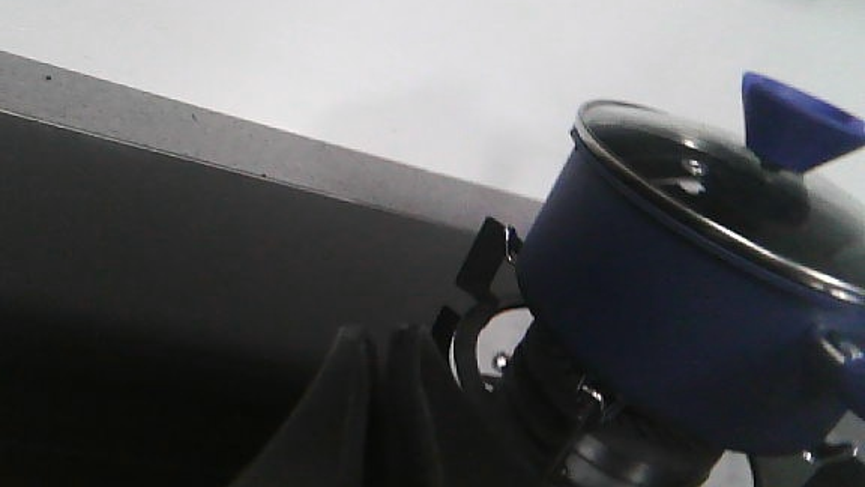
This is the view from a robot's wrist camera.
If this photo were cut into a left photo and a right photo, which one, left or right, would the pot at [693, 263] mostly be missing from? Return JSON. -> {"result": "left"}
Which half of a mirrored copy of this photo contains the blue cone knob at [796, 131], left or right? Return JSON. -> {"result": "left"}
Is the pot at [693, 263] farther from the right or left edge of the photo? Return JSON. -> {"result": "left"}
